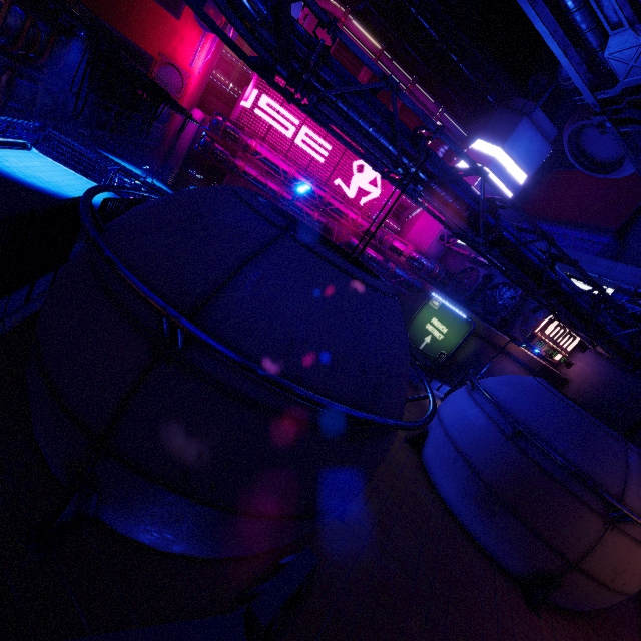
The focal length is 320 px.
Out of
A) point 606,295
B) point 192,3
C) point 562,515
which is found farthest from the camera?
point 606,295

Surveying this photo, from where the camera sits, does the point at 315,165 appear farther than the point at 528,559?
Yes

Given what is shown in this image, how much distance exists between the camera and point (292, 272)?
458 centimetres

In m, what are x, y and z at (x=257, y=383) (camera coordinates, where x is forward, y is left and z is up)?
(4.06, 0.79, -0.79)

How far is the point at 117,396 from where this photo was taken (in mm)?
3951

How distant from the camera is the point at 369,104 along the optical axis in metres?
12.0

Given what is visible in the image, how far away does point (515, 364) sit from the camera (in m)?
24.4

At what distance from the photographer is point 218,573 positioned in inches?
205

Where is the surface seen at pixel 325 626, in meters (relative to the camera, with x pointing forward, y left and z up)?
(5.47, -0.08, -5.22)

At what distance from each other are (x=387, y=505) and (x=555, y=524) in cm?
461

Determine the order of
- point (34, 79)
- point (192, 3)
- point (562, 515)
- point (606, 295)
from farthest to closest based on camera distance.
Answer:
point (34, 79), point (606, 295), point (192, 3), point (562, 515)

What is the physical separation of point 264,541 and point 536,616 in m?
9.09

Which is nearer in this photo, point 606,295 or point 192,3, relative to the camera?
point 192,3

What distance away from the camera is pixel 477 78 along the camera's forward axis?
44812mm

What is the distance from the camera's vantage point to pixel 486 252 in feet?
51.5

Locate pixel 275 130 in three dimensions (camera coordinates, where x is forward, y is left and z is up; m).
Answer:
(36.41, 5.06, 21.56)

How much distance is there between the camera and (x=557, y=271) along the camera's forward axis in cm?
1717

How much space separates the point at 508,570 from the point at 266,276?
453 inches

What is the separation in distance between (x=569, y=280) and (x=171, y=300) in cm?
2084

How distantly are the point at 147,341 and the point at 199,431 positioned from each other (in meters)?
1.29

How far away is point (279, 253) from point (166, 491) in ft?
11.5

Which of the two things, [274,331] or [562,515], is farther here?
[562,515]

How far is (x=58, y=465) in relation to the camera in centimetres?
461
